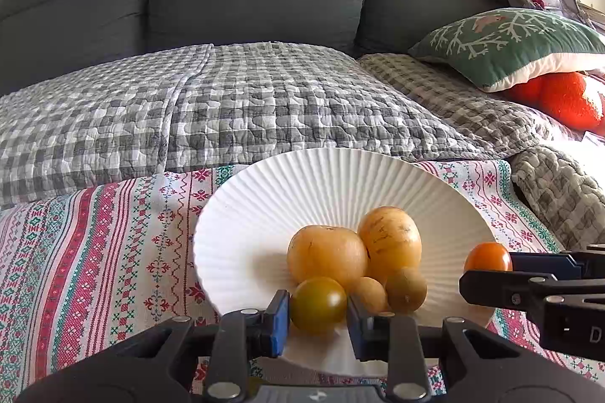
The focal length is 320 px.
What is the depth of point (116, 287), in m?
0.19
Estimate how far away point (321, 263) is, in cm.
18.0
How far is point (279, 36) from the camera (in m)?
0.66
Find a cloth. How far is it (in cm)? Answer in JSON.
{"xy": [86, 268], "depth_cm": 20.3}
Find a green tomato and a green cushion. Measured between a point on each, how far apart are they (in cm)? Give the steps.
Green tomato: pixel (318, 304), depth ~ 14.0 cm
Green cushion: pixel (498, 49), depth ~ 38.9 cm
Offset across the image ~ 43.9 cm
Depth offset = 38.9 - 14.0 = 24.9 cm
Straight-line distance = sqrt(offset across the image**2 + depth offset**2) = sqrt(43.9**2 + 24.9**2) = 50.5 cm
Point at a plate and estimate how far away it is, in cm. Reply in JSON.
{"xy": [248, 222], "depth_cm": 22.4}
